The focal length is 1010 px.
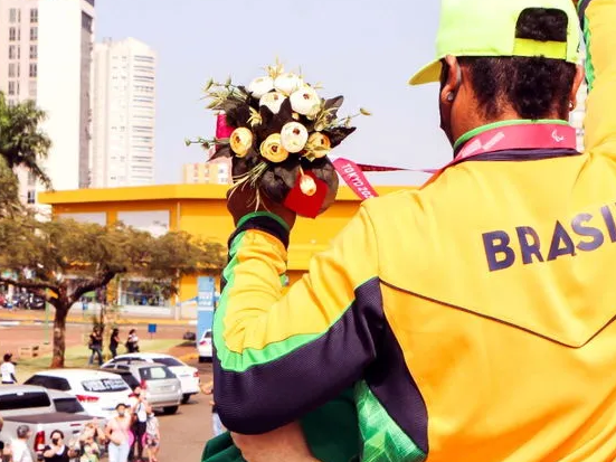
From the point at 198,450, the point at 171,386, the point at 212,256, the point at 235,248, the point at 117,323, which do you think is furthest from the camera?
the point at 117,323

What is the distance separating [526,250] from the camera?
1.60 meters

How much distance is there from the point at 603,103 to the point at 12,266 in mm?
32367

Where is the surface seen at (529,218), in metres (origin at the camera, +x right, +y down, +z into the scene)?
(0.35, -0.02, 1.63)

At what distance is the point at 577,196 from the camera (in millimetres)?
1672

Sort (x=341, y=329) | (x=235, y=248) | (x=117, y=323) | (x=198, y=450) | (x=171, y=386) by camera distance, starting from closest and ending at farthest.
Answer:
(x=341, y=329) → (x=235, y=248) → (x=198, y=450) → (x=171, y=386) → (x=117, y=323)

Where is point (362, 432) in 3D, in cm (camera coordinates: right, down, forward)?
(9, 32, 163)

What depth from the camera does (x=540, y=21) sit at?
68.1 inches

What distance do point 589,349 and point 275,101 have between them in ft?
2.48

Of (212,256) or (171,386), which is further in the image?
(212,256)

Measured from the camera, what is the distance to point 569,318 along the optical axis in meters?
1.59

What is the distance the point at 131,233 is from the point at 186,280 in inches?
961

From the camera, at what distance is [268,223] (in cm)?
186

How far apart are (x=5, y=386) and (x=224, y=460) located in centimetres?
1811

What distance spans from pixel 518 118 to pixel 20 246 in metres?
28.4

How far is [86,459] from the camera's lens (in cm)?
1504

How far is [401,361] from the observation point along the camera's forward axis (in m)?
1.57

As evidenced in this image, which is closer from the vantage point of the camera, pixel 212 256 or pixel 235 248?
pixel 235 248

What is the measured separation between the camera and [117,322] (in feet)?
166

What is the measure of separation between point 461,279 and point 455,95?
379 millimetres

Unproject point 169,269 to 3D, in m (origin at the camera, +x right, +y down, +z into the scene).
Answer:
(-5.21, 1.43, 37.74)

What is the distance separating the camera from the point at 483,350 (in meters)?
1.56

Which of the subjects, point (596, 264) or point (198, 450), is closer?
point (596, 264)
